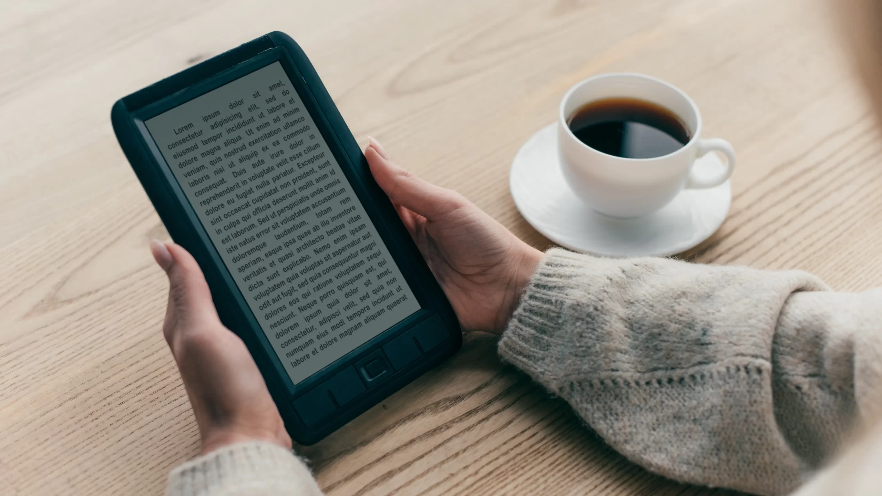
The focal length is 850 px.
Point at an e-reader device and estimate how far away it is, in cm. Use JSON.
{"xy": [287, 229], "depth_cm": 44.6}
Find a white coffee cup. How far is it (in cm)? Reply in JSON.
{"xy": [635, 174], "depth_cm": 48.9}
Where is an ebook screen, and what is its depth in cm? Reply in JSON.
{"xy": [282, 218], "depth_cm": 44.6}
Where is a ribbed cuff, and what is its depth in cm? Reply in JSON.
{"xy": [544, 315], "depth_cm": 45.6}
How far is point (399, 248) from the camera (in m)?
0.464
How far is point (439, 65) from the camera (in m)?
0.624
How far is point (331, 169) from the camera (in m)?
0.461
